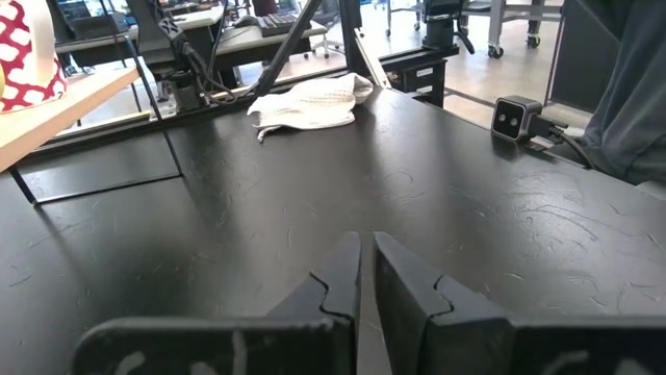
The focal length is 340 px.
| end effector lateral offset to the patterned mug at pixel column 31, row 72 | Left: 0.263 m. |
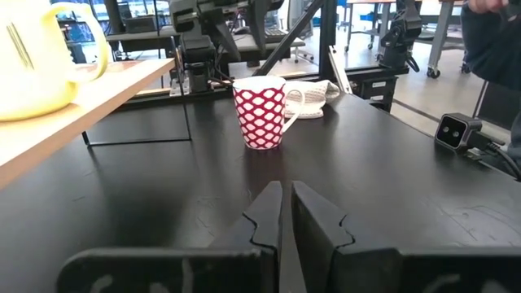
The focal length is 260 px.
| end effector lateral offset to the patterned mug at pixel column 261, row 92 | Left: 0.013 m. |
